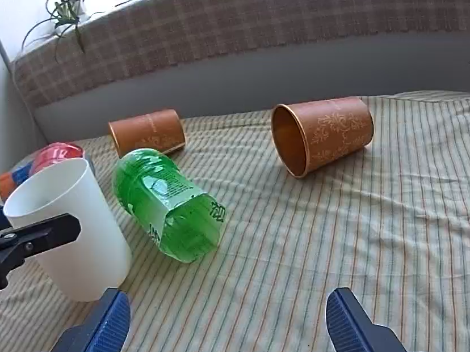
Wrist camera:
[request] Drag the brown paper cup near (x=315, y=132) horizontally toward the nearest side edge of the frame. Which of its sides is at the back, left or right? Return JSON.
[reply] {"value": "left"}
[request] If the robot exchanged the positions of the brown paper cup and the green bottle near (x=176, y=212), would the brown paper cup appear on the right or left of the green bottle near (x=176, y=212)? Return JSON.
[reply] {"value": "left"}
